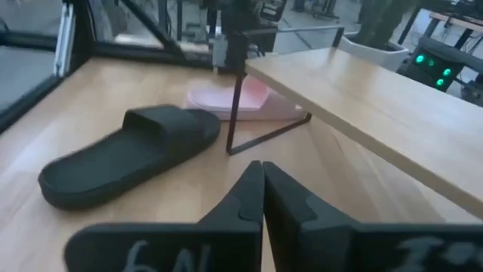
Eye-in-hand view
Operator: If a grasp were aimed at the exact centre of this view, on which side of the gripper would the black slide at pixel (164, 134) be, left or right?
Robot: left
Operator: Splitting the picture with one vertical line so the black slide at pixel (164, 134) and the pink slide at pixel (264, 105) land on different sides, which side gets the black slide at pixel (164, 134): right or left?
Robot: left
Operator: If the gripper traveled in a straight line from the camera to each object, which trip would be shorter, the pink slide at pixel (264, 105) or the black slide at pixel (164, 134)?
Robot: the black slide
